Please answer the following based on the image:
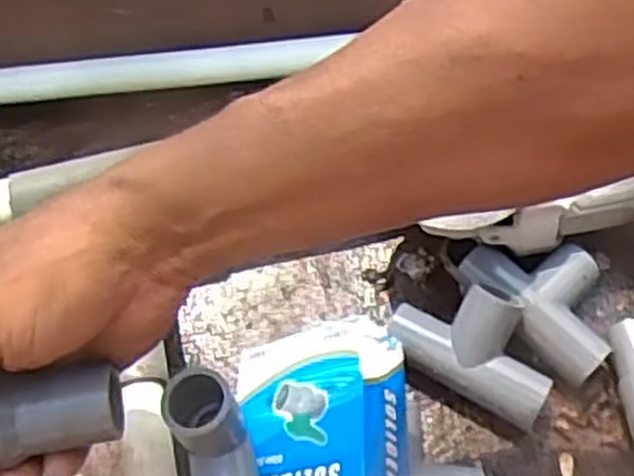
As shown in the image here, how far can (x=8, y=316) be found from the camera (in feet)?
0.988

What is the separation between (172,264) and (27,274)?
0.054 meters

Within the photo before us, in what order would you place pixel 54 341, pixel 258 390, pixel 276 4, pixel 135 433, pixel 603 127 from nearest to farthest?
pixel 603 127 < pixel 54 341 < pixel 135 433 < pixel 258 390 < pixel 276 4

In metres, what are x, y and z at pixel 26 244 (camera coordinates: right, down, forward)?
(-0.109, 0.002, 0.311)

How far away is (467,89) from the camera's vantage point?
0.927 ft

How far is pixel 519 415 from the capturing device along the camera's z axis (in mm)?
494

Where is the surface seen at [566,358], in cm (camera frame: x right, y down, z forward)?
(15.3, 7.4, 50.8)

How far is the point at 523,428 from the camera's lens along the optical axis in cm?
50.3

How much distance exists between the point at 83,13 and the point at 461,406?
37.3 cm

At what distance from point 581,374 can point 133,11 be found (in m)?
0.389

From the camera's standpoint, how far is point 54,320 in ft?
1.008

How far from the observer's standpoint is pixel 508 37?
0.274 metres

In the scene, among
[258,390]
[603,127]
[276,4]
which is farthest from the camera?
[276,4]

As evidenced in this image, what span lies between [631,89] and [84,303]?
0.685 ft

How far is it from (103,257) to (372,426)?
0.613 ft

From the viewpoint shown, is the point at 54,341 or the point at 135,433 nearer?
the point at 54,341

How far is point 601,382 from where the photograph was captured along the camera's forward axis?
51.2cm

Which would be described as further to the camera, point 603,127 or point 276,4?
point 276,4

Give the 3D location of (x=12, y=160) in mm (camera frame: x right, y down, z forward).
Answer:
(-228, -58, 619)

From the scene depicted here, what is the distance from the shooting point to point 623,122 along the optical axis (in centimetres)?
28.1

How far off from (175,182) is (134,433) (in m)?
0.172

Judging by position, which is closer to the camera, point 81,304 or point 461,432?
point 81,304

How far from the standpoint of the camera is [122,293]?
0.320 m
